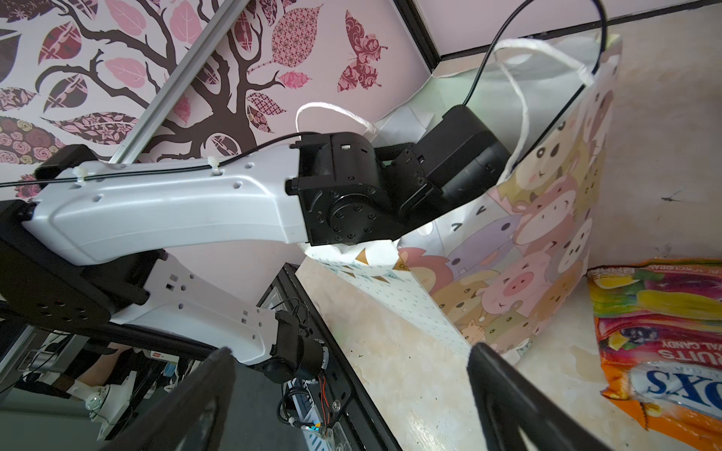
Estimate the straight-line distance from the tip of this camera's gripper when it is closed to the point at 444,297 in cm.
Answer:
9.4

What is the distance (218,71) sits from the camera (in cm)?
54.1

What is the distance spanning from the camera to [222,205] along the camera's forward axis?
0.594 ft

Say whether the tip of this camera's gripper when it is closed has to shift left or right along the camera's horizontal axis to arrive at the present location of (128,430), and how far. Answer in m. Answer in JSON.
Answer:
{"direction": "left", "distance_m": 0.052}

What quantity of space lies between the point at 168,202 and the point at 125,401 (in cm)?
122.2

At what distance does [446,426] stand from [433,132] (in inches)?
12.96

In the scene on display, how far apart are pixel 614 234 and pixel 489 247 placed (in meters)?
0.260

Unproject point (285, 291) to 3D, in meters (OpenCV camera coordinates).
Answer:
(-0.173, 0.195, 0.675)

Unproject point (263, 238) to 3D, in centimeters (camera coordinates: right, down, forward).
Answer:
(-6.8, 1.8, 19.8)

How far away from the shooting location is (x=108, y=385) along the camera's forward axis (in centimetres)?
95.3

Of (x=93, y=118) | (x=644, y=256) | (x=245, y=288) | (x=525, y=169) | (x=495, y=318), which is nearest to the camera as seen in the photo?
(x=525, y=169)

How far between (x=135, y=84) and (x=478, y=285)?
0.649 meters

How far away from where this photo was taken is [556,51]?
0.488 ft

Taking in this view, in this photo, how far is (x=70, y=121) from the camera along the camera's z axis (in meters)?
0.455

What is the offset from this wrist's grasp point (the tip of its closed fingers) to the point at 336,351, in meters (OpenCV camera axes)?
(-0.025, 0.188, 0.374)

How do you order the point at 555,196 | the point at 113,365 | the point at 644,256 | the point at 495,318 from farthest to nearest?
the point at 113,365
the point at 644,256
the point at 495,318
the point at 555,196

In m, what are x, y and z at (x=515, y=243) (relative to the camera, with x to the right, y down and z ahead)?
(0.109, 0.018, 0.167)

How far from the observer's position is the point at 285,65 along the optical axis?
0.601m

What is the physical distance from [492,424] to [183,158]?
0.654 m

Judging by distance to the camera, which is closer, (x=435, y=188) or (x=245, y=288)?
(x=435, y=188)

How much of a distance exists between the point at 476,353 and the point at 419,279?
58 mm

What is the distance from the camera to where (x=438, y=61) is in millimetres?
765

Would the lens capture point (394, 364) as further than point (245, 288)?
No

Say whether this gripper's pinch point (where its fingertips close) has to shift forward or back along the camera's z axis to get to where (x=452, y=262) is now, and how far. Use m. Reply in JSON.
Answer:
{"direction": "forward", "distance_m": 0.057}

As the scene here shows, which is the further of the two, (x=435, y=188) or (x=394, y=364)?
(x=394, y=364)

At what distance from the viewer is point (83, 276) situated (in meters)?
0.204

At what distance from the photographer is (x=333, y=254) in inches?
7.53
